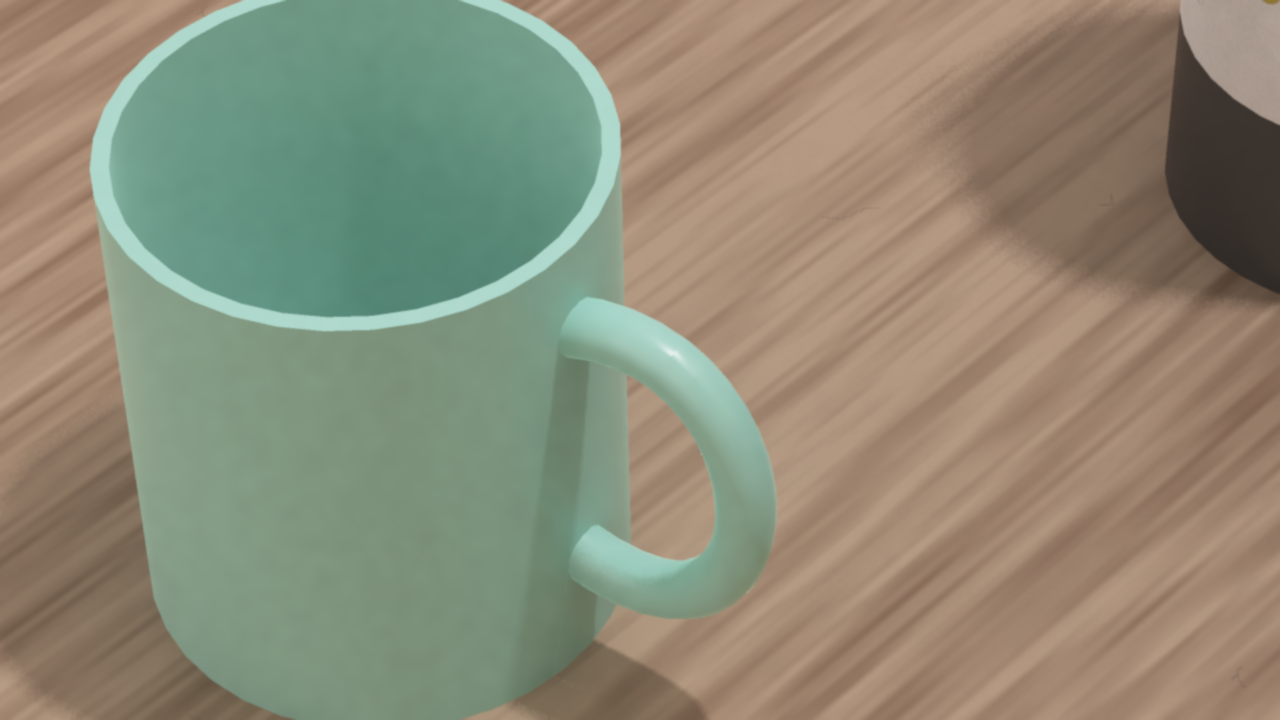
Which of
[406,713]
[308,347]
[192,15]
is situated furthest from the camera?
[192,15]

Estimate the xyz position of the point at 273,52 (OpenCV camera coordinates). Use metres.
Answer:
(-0.062, -0.052, 0.687)

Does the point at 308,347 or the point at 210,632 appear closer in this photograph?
the point at 308,347

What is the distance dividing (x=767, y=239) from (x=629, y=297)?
0.100ft

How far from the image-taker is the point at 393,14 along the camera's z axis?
68.6 cm

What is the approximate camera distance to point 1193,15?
0.75 meters

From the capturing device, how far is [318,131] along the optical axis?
2.305 feet

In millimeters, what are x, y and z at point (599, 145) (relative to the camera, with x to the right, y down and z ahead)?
(-7, -35, 663)

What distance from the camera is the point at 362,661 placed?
677 mm

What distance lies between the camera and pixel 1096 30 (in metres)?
0.82

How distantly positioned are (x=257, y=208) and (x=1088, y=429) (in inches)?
6.11

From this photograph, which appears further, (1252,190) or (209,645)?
(1252,190)

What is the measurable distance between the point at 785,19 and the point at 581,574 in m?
0.18

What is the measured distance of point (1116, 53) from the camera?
0.81m

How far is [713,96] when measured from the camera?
805 mm

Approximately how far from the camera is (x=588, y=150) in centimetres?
67.3

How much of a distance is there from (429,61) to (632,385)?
0.281 ft
